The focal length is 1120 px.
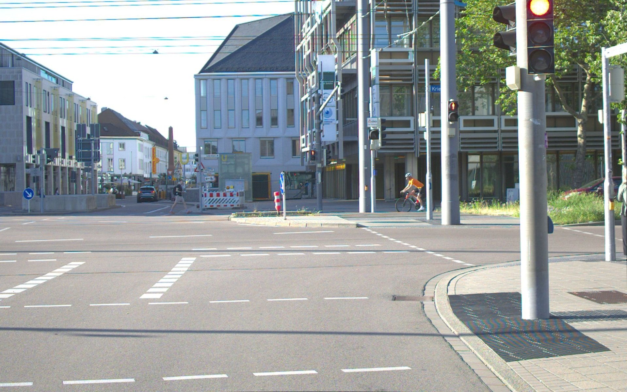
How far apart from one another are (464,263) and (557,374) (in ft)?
35.0

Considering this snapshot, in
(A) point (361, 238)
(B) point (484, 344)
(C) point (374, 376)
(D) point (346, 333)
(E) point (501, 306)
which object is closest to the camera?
(C) point (374, 376)

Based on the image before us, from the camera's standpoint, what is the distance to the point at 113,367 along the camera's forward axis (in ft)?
28.7

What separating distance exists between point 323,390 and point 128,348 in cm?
250

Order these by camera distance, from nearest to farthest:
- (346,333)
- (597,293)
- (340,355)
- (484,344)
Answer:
(340,355) < (484,344) < (346,333) < (597,293)

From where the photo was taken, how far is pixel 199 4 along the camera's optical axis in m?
34.1

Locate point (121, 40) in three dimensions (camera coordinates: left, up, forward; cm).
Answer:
(568, 452, 3357)

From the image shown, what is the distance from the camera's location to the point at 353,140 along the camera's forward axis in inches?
2637

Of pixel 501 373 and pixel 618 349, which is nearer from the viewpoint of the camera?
pixel 501 373

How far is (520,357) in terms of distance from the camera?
30.4ft

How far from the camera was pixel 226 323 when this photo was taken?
11362mm

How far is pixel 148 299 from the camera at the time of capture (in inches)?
534

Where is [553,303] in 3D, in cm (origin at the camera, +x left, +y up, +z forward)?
(-280, -128, 1296)

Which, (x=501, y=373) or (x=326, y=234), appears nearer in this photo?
(x=501, y=373)

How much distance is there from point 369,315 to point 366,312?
0.98 ft

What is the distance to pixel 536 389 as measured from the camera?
8001 mm

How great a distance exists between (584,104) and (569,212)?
38985 mm

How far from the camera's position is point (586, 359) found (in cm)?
893

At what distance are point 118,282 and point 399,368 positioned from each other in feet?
25.1

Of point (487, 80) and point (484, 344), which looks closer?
point (484, 344)

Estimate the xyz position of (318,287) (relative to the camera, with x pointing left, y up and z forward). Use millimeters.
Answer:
(-97, -1256, 14876)

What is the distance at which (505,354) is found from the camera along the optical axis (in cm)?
938

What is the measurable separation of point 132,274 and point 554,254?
322 inches
